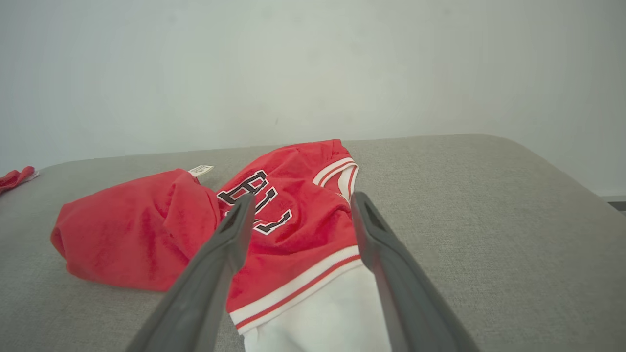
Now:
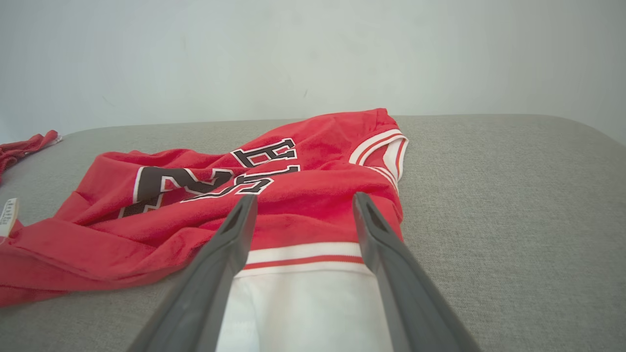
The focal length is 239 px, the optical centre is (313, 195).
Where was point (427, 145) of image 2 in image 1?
[375, 168]
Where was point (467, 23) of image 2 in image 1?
[410, 59]
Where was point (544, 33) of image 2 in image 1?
[474, 64]
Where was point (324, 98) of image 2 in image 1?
[292, 125]
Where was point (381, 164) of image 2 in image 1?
[336, 188]
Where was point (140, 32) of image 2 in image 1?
[115, 70]
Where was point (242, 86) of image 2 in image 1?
[215, 117]
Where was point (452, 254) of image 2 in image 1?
hidden
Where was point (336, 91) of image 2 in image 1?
[302, 118]
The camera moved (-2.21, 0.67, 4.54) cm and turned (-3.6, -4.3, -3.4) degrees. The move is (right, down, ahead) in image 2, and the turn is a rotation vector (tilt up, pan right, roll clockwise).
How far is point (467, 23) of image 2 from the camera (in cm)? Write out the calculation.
Same point in image 1: (410, 59)
Lens distortion: too large to triangulate
Depth: about 42.0 cm
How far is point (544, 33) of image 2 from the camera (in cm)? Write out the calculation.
Same point in image 1: (474, 64)
Lens distortion: too large to triangulate
Depth: about 40.2 cm
